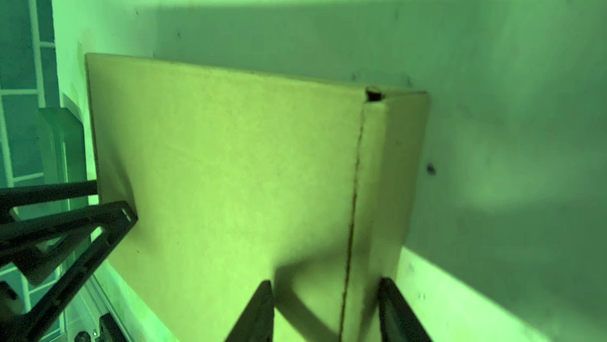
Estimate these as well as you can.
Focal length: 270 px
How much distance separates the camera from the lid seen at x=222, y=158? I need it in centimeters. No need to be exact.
10

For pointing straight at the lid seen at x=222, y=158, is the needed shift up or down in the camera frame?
up

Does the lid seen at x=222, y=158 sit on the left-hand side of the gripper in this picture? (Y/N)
Y

